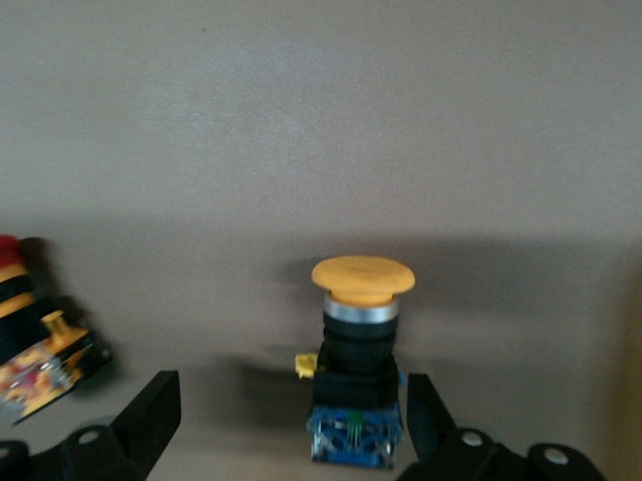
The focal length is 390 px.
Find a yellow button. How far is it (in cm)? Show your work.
Position in the image: (359, 281)
Edge pixels: (312, 277), (412, 286)
Apparent size = √((412 − 312)² + (286 − 277)²) = 100 px
Real size ≈ 3.6 cm
Distance from the camera = focal length × real size ÷ apparent size = 390 × 3.6 ÷ 100 = 14.0 cm
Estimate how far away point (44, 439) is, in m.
0.192
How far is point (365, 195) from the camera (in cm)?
16.3
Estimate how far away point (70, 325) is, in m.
0.177
